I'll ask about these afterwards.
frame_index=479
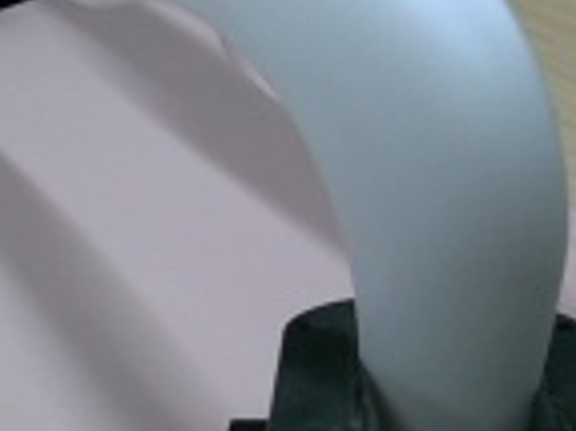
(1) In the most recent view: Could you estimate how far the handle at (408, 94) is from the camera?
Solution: 7.2 centimetres
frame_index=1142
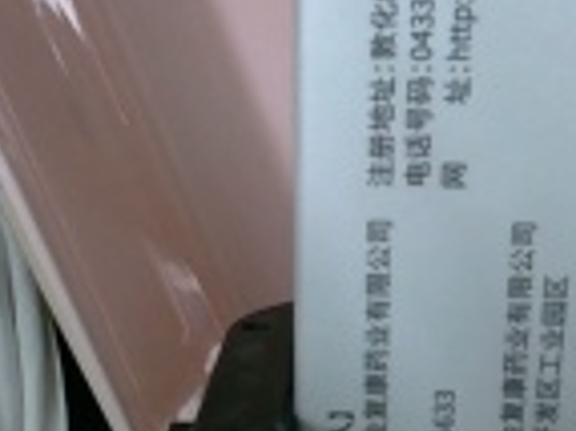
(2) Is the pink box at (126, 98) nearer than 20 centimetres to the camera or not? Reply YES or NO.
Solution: NO
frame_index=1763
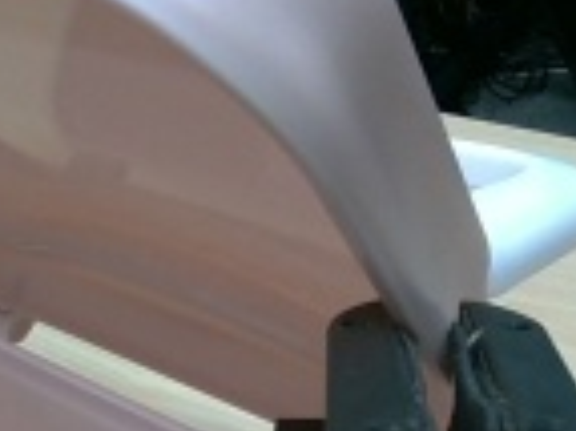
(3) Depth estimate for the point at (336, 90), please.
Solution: 8.6 centimetres
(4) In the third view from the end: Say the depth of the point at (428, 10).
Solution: 7.2 centimetres
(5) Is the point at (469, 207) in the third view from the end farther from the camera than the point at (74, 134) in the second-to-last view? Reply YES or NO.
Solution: NO
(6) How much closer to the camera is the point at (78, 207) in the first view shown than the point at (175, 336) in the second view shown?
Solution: 5.4 centimetres
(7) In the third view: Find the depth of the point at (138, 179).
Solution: 18.7 centimetres
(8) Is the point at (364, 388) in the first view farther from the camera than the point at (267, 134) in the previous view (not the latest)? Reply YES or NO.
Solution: NO
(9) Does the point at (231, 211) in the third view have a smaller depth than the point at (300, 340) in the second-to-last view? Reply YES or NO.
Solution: NO
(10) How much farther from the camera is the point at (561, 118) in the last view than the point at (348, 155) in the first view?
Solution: 173.3 centimetres
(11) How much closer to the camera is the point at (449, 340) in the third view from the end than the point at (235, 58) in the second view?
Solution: 22.1 centimetres
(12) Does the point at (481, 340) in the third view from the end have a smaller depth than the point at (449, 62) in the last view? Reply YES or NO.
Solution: YES
